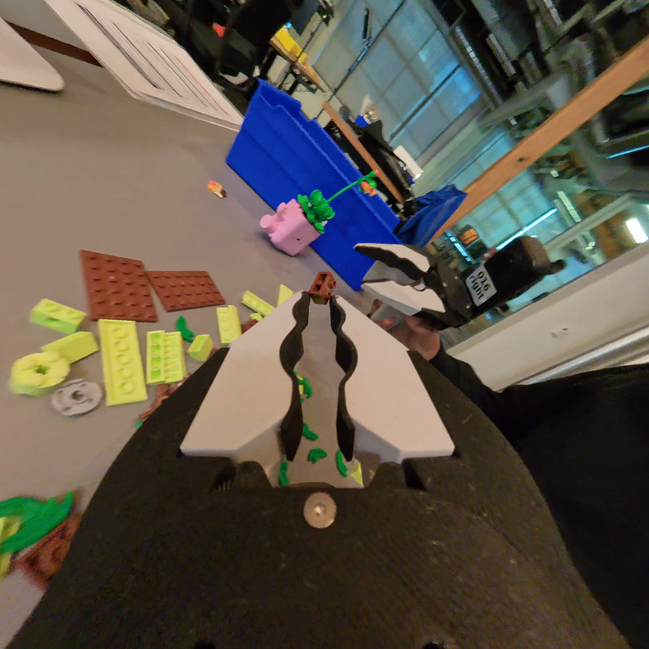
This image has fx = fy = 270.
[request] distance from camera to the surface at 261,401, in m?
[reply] 0.076
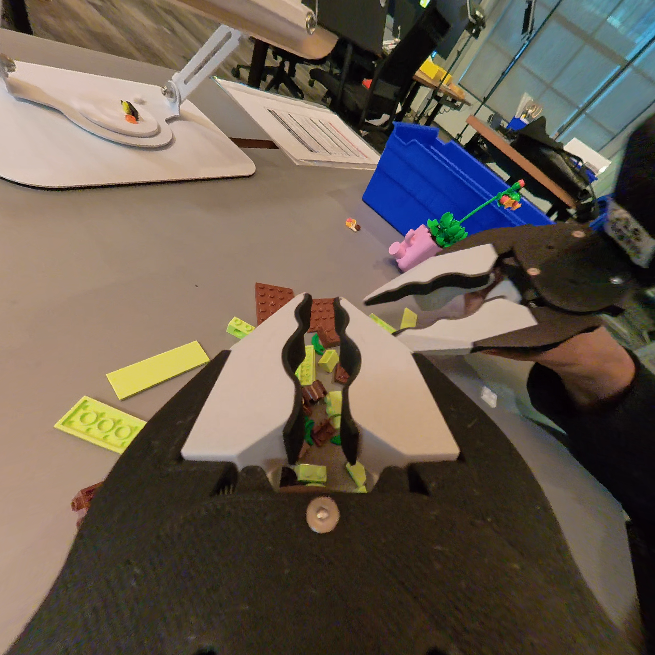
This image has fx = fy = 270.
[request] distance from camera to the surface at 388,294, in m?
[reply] 0.212
